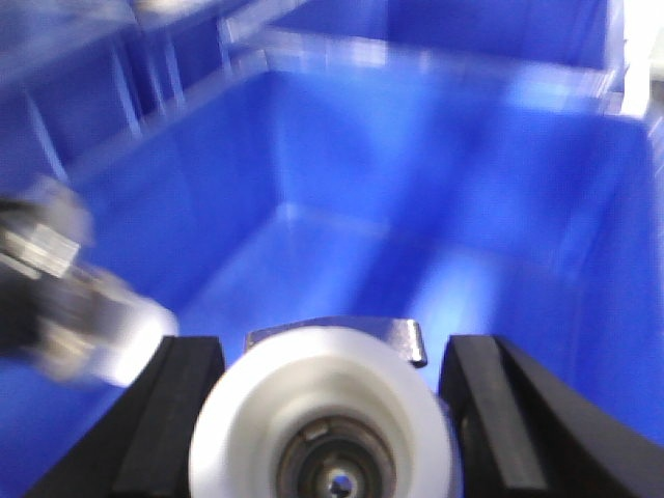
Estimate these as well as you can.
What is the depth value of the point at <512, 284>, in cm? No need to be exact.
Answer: 44 centimetres.
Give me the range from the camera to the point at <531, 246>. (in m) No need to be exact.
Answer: 0.43 metres.
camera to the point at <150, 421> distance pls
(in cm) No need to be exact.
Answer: 8 centimetres.
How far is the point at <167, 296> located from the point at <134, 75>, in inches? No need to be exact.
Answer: 10 inches.
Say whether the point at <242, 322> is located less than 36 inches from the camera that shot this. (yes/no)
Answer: Yes.
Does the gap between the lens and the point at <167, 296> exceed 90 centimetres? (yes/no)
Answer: No.
